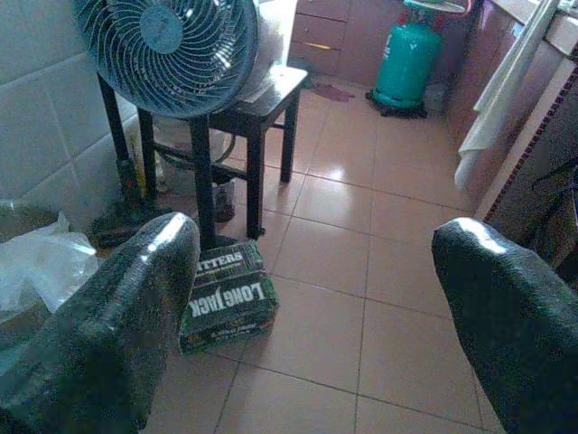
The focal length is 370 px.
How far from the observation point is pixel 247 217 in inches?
41.63

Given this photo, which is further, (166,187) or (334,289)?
(166,187)

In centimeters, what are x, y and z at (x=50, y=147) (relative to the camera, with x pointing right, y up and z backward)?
(-53.8, 14.6, -81.7)

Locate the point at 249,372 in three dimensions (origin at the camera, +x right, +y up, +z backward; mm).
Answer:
(-89, -353, -810)

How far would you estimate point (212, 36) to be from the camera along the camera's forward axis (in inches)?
19.53

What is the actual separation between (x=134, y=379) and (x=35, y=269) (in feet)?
1.709

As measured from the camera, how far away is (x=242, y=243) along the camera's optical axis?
0.881 metres

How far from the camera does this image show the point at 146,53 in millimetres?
513

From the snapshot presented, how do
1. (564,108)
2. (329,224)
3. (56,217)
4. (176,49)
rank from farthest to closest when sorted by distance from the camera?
1. (329,224)
2. (564,108)
3. (56,217)
4. (176,49)

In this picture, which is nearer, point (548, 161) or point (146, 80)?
point (146, 80)

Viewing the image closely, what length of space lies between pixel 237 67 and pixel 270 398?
652mm

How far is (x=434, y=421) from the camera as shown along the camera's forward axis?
76.2cm

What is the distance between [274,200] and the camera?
124.7cm

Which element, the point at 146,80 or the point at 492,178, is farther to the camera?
the point at 492,178

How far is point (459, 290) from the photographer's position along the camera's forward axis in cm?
8.8

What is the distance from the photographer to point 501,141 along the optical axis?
1205mm

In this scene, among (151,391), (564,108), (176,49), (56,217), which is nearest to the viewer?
(151,391)

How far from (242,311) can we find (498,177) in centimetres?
89.0

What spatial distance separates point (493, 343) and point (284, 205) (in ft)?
3.800

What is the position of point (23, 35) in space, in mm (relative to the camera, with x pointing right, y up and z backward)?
(-522, 347, -714)

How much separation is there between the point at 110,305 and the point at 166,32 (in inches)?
20.45

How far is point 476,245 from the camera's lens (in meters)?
0.080

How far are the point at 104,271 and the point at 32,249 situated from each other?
52.8 cm
